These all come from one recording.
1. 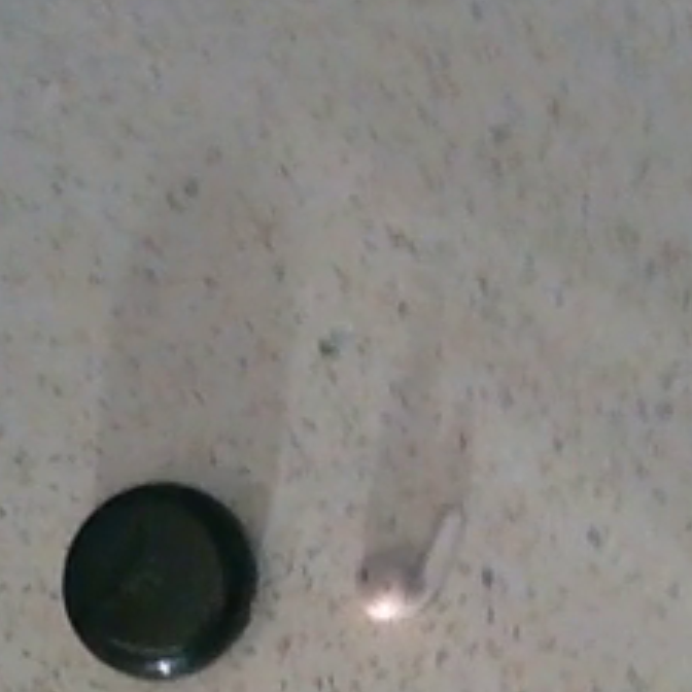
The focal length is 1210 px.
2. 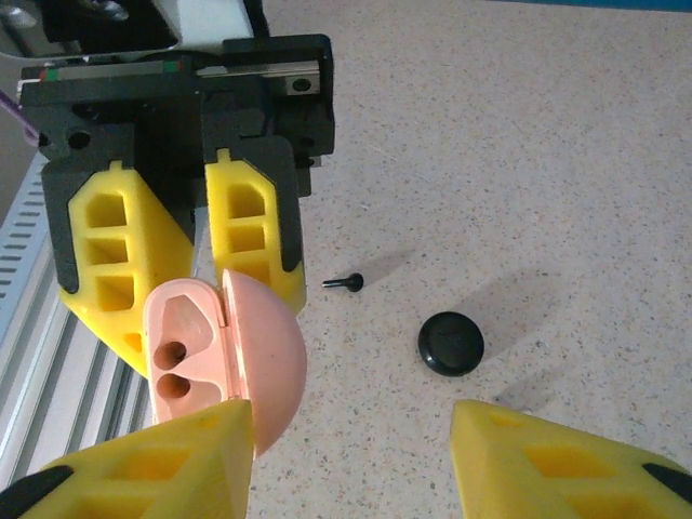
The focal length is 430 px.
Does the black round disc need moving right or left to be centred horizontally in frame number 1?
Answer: right
